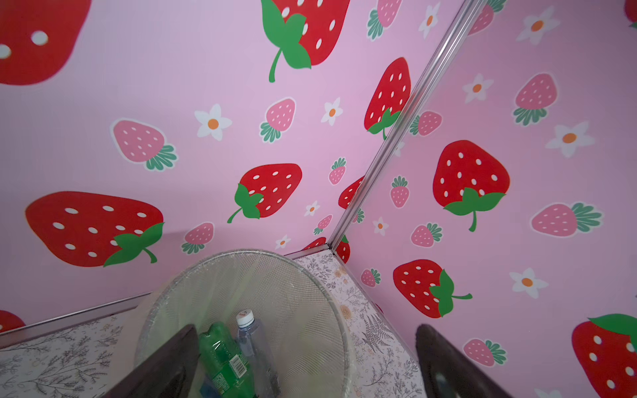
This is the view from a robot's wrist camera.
[request] The green bottle @ (224,358) closer than 7 inches to the lens? (yes/no)
[reply] no
[request] Can you measure the green bottle @ (224,358) to the point at (86,94) in inches? Round it.
[reply] The estimated distance from the point at (86,94) to the green bottle @ (224,358) is 17 inches.
[request] In this picture, how far from the camera is the point at (56,302) in inches? Round it.
[reply] The range from the camera to the point at (56,302) is 17 inches.
[request] Quick sanity check: the point at (297,348) more than 10 inches out from the camera? (yes/no)
[reply] yes
[request] Depth reading at the point at (281,113) in inches? Round it.
[reply] From the viewpoint of this photo, the point at (281,113) is 18 inches away.
[request] How much is the distance from the point at (56,302) to the point at (235,195) in inches? Round it.
[reply] The real-world distance between the point at (56,302) and the point at (235,195) is approximately 15 inches.
